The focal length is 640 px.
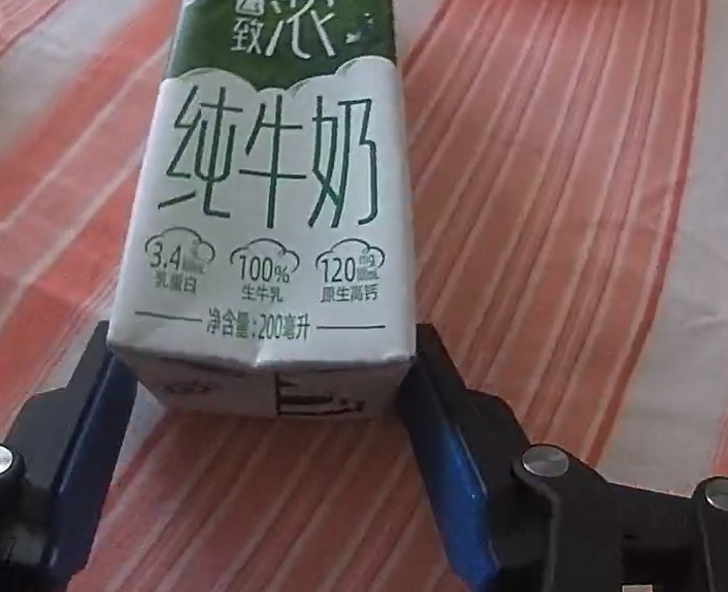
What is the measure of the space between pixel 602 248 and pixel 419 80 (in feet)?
0.220

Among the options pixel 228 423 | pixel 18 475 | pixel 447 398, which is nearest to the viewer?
pixel 18 475

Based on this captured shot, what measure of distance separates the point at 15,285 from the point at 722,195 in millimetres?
179

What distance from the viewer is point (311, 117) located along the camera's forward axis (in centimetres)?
10.7

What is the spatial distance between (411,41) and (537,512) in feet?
0.452

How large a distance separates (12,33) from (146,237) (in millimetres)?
124

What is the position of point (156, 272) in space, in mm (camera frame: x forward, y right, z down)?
(95, -32, -3)

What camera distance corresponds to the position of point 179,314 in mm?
94

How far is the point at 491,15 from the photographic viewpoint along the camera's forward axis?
17.8 cm

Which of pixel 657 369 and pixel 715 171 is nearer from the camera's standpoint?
pixel 657 369

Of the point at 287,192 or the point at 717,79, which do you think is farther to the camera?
the point at 717,79

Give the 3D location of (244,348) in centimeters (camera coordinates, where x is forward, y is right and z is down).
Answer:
(9.3, -1.7, 0.8)

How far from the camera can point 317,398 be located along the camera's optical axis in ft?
0.358

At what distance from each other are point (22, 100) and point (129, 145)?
4.0 centimetres

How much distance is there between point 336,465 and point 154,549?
0.130 feet

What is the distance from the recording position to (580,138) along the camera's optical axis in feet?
0.516

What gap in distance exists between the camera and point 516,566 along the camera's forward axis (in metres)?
0.073

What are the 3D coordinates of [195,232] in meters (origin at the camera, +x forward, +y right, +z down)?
(0.098, -0.027, -0.010)

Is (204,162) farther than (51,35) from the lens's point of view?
No

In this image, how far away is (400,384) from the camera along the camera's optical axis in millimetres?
105

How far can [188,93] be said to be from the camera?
0.108 metres

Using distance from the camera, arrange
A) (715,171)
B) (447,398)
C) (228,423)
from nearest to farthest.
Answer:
(447,398) → (228,423) → (715,171)

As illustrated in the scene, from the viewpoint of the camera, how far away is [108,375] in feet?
0.314
